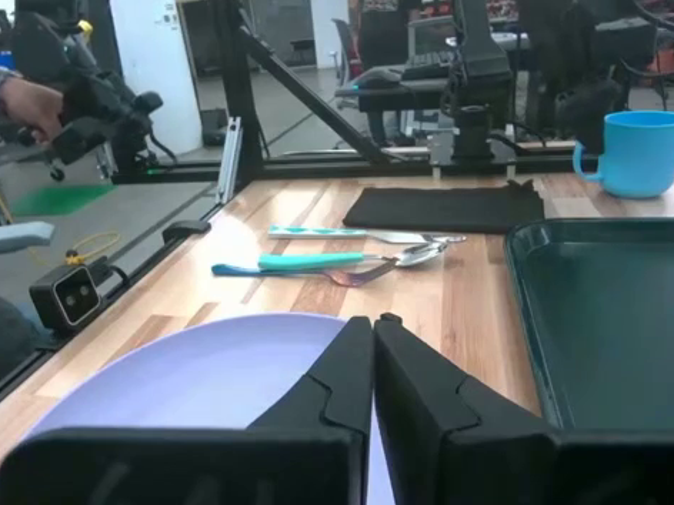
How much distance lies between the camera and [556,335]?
35.6cm

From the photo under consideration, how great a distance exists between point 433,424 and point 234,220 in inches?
23.64

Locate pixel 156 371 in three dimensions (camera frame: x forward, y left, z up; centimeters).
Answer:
(32.4, 12.8, -8.4)

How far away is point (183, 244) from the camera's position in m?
0.579

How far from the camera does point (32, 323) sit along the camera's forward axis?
0.445 meters

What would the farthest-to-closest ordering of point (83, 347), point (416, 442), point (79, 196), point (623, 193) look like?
1. point (79, 196)
2. point (623, 193)
3. point (83, 347)
4. point (416, 442)

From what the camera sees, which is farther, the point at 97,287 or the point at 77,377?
the point at 97,287

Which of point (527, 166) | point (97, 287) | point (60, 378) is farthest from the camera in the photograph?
point (527, 166)

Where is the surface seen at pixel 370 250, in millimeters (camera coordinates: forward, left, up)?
(517, -37, 2)

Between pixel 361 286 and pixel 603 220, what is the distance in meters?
0.261

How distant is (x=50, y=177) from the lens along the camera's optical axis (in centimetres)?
435.2

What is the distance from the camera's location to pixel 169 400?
319mm

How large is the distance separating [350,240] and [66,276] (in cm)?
29.4

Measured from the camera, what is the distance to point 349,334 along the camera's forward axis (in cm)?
9.4

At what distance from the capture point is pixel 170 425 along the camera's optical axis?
302 mm

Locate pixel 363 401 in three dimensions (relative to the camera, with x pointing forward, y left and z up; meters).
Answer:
(0.066, -0.004, -0.021)

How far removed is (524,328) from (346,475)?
333 millimetres

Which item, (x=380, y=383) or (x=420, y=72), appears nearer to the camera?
(x=380, y=383)

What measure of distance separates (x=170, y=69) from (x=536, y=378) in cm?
500.9

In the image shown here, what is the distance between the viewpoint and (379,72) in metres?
1.250

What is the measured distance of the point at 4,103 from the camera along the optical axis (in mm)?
515

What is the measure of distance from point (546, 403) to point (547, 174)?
1.627 ft

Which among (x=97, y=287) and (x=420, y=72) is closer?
(x=97, y=287)
